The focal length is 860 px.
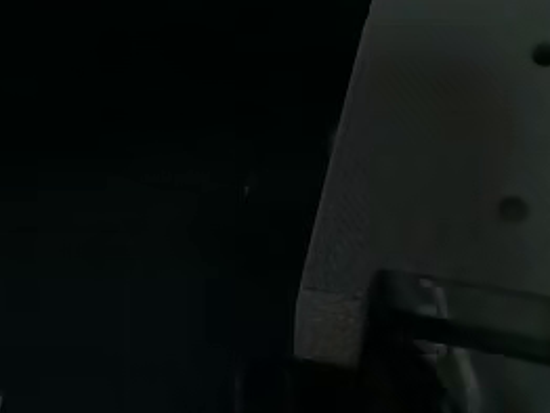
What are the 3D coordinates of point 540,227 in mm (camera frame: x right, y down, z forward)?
(30, 2, 97)

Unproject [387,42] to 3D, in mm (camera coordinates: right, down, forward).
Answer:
(14, -21, 110)

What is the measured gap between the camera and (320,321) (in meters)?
0.100

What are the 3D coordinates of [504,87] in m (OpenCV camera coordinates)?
(0.028, -0.014, 0.103)

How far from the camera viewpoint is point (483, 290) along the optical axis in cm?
9.7

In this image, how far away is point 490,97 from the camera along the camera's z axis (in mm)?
103

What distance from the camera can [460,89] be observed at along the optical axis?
0.344 ft

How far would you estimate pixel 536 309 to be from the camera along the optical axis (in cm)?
9.5

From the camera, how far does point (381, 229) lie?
101 mm

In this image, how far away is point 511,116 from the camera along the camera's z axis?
0.102 metres

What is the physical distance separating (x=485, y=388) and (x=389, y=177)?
0.091 feet

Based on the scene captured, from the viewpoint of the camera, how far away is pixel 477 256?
0.097m

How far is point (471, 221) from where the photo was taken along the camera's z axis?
0.099 meters

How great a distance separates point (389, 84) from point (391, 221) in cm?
1.8
